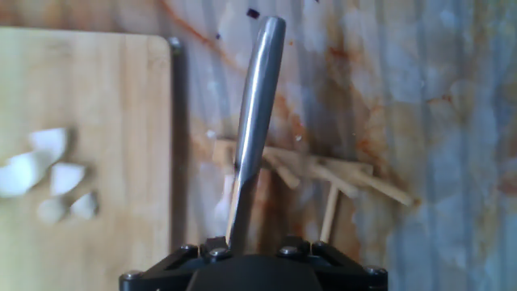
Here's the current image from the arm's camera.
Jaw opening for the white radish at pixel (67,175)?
2.5 centimetres.
